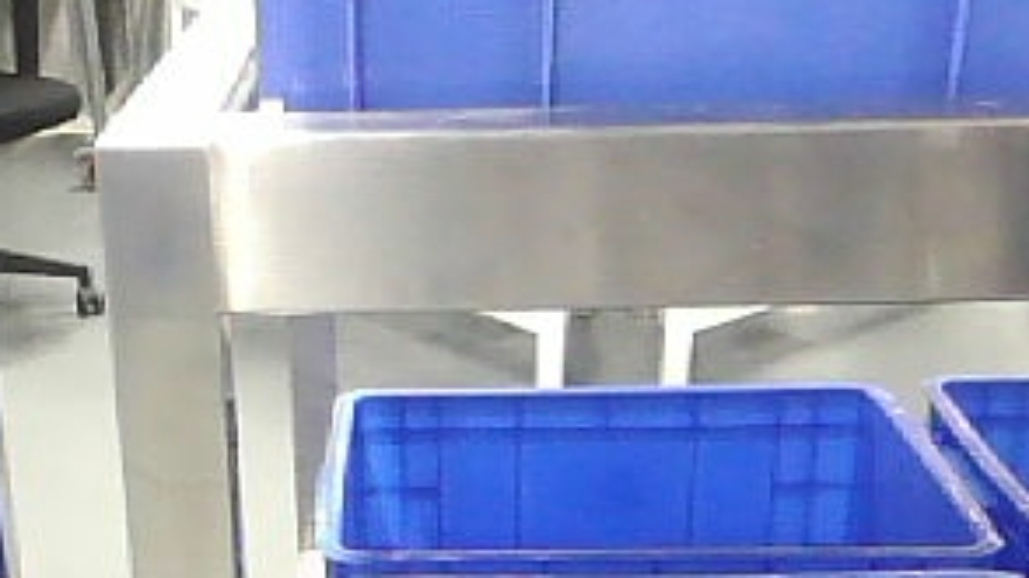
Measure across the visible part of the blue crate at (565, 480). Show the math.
Real size ≈ 41.3 cm
Edges: (319, 483), (953, 477)
Apparent size = √((953 − 319)² + (483 − 477)²) = 634 px
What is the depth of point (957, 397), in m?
1.270
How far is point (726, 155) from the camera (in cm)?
54.8
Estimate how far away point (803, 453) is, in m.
1.322
